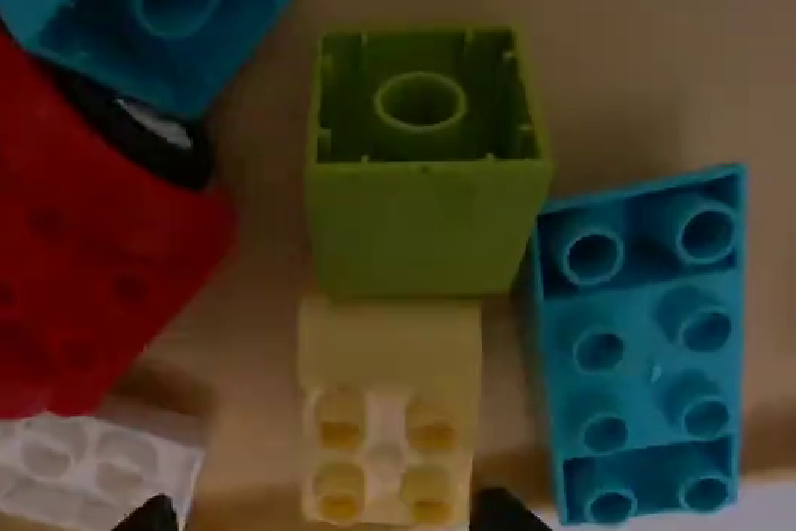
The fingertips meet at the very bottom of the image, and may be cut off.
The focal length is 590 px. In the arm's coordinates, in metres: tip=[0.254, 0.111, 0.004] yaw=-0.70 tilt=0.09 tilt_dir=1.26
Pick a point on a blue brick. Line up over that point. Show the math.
Blue brick: at (648, 343)
Spot straight below the gripper: (331, 460)
Gap right in the picture ≈ 0.053 m
Gap up in the picture ≈ 0.026 m
Picture right, in the arm's axes = (cos(yaw), sin(yaw)) = (cos(-0.70), sin(-0.70)) = (0.765, -0.644)
Picture up, in the arm's axes = (-sin(yaw), cos(yaw)) = (0.644, 0.765)
Move = gap right × picture right + gap up × picture up = 0.053 × (0.765, -0.644) + 0.026 × (0.644, 0.765) = (0.057, -0.014) m
Goal = tip + move = (0.254, 0.111) + (0.057, -0.014) = (0.311, 0.097) m
Distance to move = √(0.057² + (-0.014)²) = 0.059 m
Lined up before moving (within 0.02 m)? 0.059 ≥ 0.02, so no
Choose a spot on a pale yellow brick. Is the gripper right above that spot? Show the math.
Pale yellow brick: at (390, 455)
Spot straight below the gripper: (331, 460)
Gap right in the picture ≈ 0.011 m
Gap up in the picture ≈ 0.001 m
Picture right, in the arm's axes = (cos(yaw), sin(yaw)) = (cos(-0.70), sin(-0.70)) = (0.765, -0.644)
Picture up, in the arm's axes = (-sin(yaw), cos(yaw)) = (0.644, 0.765)
Move = gap right × picture right + gap up × picture up = 0.011 × (0.765, -0.644) + 0.001 × (0.644, 0.765) = (0.009, -0.006) m
Goal = tip + move = (0.254, 0.111) + (0.009, -0.006) = (0.263, 0.105) m
Distance to move = √(0.009² + (-0.006)²) = 0.011 m
Lined up (within 0.02 m)? 0.011 < 0.02, so yes
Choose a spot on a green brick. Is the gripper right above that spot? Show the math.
Green brick: at (428, 228)
Spot straight below the gripper: (331, 460)
Gap right in the picture ≈ 0.015 m
Gap up in the picture ≈ 0.046 m
Picture right, in the arm's axes = (cos(yaw), sin(yaw)) = (cos(-0.70), sin(-0.70)) = (0.765, -0.644)
Picture up, in the arm's axes = (-sin(yaw), cos(yaw)) = (0.644, 0.765)
Move = gap right × picture right + gap up × picture up = 0.015 × (0.765, -0.644) + 0.046 × (0.644, 0.765) = (0.041, 0.026) m
Goal = tip + move = (0.254, 0.111) + (0.041, 0.026) = (0.295, 0.137) m
Distance to move = √(0.041² + 0.026²) = 0.049 m
Lined up (within 0.02 m)? 0.049 ≥ 0.02, so no
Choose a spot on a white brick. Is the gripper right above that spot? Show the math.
White brick: at (41, 463)
Spot straight below the gripper: (331, 460)
Gap right in the picture ≈ -0.060 m
Gap up in the picture ≈ -0.007 m
Picture right, in the arm's axes = (cos(yaw), sin(yaw)) = (cos(-0.70), sin(-0.70)) = (0.765, -0.644)
Picture up, in the arm's axes = (-sin(yaw), cos(yaw)) = (0.644, 0.765)
Move = gap right × picture right + gap up × picture up = -0.060 × (0.765, -0.644) + (-0.007) × (0.644, 0.765) = (-0.050, 0.033) m
Goal = tip + move = (0.254, 0.111) + (-0.050, 0.033) = (0.204, 0.144) m
Distance to move = √((-0.050)² + 0.033²) = 0.060 m
Lined up (within 0.02 m)? 0.060 ≥ 0.02, so no
